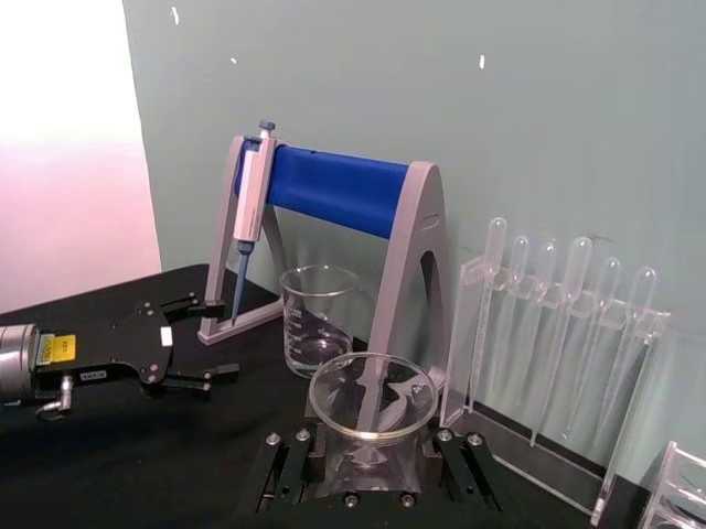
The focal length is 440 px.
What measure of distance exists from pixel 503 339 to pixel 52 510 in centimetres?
43.8

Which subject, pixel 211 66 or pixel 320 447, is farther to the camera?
pixel 211 66

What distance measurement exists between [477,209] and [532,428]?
9.47 inches

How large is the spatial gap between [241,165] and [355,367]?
0.423 m

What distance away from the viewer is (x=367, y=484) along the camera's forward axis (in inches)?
5.43

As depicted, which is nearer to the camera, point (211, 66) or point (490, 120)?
point (490, 120)

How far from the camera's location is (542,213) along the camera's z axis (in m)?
0.403

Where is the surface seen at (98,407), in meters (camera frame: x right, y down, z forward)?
(-0.275, 0.156, 0.471)

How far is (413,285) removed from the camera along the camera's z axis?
1.753 feet

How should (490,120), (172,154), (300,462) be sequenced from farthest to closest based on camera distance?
1. (172,154)
2. (490,120)
3. (300,462)

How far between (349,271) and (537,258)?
0.245 metres

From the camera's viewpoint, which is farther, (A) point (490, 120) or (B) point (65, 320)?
(B) point (65, 320)

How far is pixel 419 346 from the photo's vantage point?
55.4cm

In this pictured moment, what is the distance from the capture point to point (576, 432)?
16.94 inches

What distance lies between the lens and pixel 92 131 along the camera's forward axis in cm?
92.4

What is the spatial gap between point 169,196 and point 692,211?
0.948 meters

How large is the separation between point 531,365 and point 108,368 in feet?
1.287

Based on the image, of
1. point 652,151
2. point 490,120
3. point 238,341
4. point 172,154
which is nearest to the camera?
point 652,151

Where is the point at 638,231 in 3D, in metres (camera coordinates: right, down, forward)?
(0.234, -0.027, 0.351)

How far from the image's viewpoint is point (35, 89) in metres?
0.837

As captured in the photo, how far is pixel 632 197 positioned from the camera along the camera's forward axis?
1.142ft

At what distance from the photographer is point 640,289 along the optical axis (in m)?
0.349

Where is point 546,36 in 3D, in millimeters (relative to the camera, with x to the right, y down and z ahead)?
(165, -193, 363)
